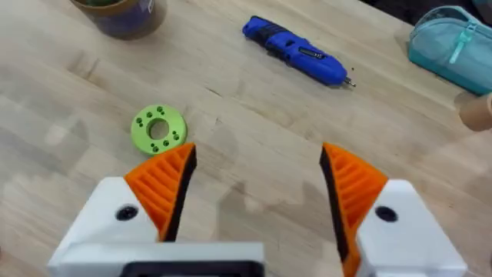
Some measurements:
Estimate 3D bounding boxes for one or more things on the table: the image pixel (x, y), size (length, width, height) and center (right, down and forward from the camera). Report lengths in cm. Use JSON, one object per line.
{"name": "green ring", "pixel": [141, 125], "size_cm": [9.0, 8.3, 1.8], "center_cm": [-15.0, -1.5, 48.7]}
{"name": "blue electric screwdriver", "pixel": [297, 51], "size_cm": [21.8, 4.8, 4.3], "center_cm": [9.5, -15.2, 51.7]}

